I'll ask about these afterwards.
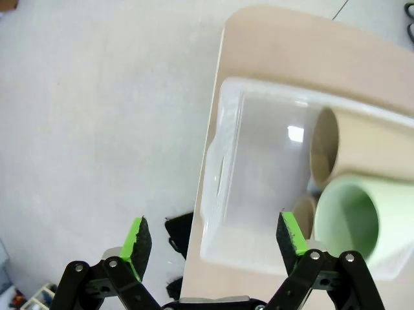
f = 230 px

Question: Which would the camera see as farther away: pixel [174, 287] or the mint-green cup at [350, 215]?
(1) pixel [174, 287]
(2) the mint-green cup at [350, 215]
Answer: (1)

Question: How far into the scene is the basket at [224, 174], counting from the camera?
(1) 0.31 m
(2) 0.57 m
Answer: (1)

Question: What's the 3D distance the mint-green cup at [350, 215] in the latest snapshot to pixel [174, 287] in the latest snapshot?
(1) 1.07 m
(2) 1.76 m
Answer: (2)

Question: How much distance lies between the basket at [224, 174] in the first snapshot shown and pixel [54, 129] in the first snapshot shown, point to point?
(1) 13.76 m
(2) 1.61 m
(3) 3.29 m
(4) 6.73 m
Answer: (2)

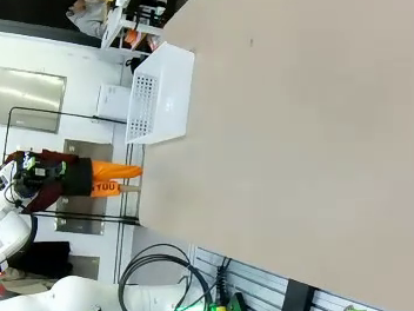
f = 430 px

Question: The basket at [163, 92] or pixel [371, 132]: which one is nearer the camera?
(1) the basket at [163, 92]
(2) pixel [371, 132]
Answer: (2)

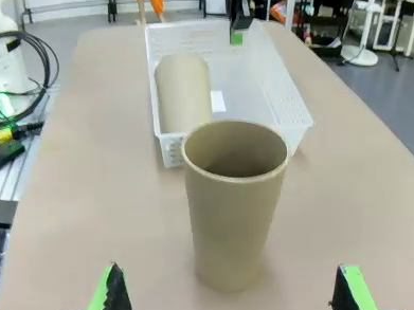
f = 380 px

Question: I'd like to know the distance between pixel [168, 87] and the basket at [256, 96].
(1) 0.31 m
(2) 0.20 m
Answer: (2)

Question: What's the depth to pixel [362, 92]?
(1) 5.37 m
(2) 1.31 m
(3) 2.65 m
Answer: (3)

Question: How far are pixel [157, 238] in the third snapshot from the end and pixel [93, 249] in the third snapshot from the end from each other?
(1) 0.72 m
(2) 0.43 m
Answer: (1)

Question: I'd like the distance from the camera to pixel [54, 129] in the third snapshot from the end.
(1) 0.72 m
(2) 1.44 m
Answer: (2)

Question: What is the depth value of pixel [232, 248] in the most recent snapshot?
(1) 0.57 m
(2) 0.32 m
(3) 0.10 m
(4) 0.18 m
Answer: (2)

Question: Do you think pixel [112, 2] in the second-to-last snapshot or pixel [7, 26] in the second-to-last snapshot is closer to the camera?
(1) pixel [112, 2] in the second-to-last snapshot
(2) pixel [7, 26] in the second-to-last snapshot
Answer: (1)

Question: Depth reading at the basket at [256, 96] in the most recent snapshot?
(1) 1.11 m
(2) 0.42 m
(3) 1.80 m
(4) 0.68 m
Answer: (4)

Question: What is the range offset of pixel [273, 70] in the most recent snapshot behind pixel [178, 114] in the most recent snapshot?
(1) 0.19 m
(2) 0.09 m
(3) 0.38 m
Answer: (2)

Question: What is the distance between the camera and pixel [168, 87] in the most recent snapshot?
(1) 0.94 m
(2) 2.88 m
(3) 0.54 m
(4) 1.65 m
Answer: (3)

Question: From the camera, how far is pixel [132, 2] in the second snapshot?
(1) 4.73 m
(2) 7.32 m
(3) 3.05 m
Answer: (3)

